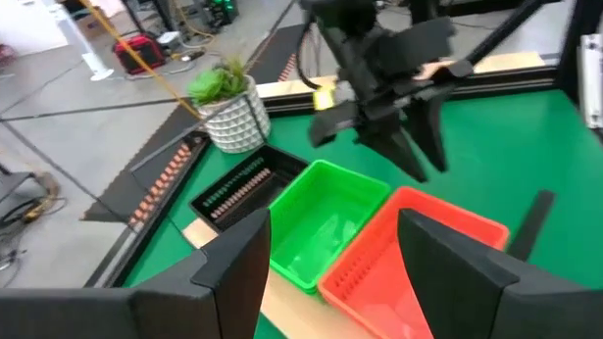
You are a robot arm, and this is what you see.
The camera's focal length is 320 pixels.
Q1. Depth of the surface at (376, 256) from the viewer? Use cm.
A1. 37.1 centimeters

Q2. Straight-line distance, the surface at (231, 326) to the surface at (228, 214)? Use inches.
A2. 17.3 inches

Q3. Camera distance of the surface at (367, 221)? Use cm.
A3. 35.8 centimeters

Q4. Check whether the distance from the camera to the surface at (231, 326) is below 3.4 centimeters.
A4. No

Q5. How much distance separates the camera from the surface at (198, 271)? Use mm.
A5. 64 millimeters

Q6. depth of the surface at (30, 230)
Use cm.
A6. 234.0 centimeters

